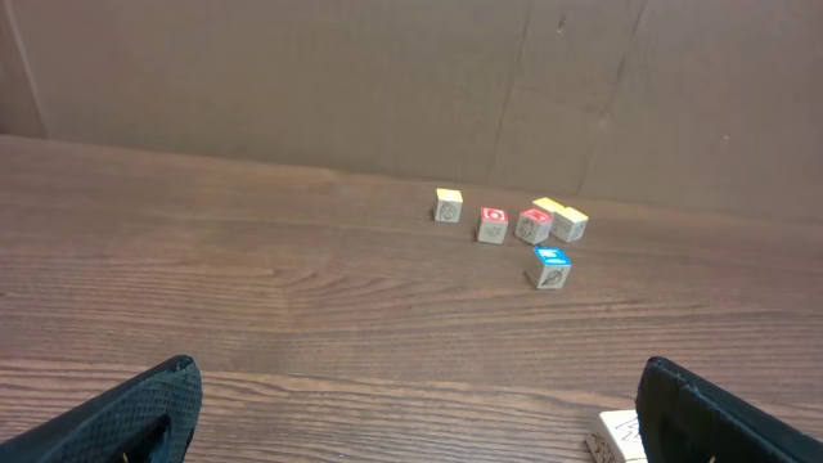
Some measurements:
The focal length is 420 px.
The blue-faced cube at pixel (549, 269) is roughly 3.5 cm across.
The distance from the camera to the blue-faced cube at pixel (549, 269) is 40.8 cm.
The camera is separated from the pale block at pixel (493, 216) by 47.7 cm.
